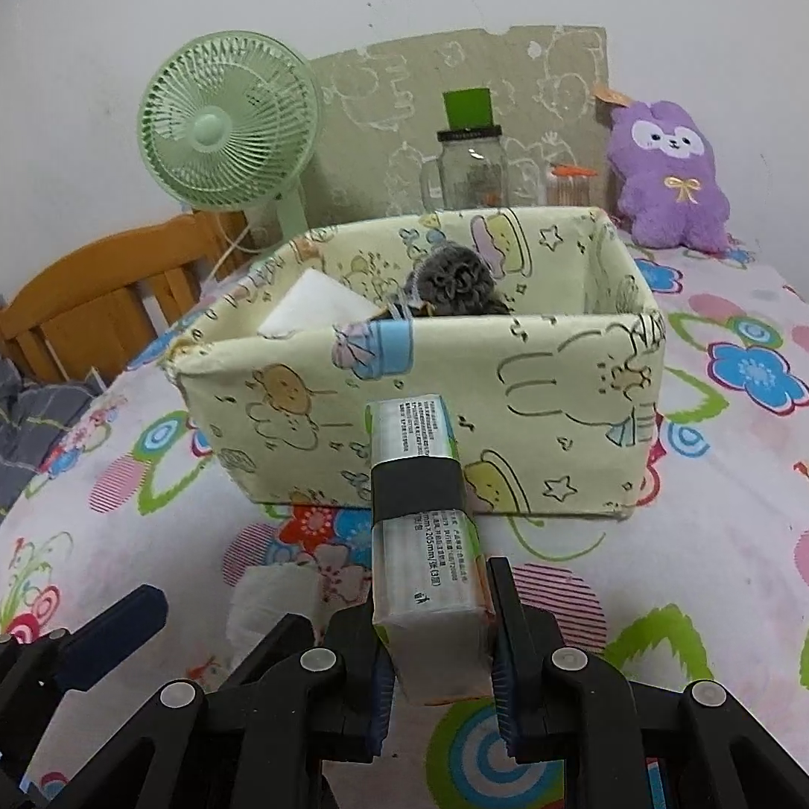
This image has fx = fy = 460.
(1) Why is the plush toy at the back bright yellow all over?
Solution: The plush toy is actually purple, with a white face and a small yellow bow.
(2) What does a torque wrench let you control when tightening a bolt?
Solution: How much twisting force is applied
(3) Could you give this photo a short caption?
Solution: Gripper at work on a flowery bedspread
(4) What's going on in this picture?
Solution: A black gripper holds a small printed packet in front of a cartoon-patterned fabric bin on a floral sheet, with a fan, a jar and a plush toy behind.
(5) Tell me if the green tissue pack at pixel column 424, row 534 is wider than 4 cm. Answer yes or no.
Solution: no
